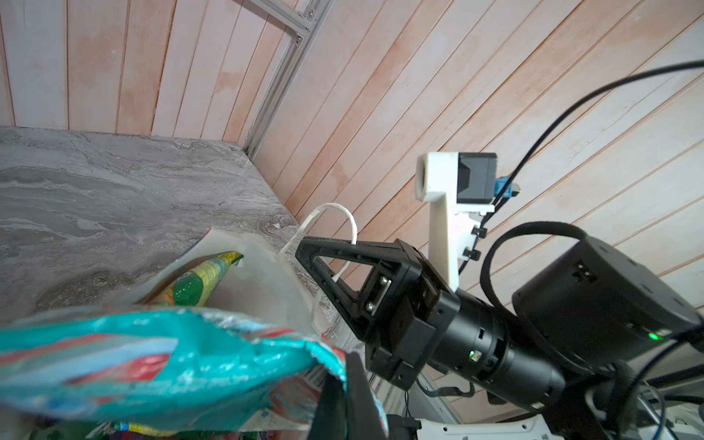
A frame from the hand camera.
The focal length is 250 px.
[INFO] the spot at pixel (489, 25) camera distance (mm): 483
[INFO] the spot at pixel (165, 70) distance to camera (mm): 521
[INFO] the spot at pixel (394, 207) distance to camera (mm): 659
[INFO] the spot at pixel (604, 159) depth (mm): 443
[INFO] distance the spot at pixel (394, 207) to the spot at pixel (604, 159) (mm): 405
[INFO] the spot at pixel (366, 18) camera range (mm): 586
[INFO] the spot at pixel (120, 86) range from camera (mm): 487
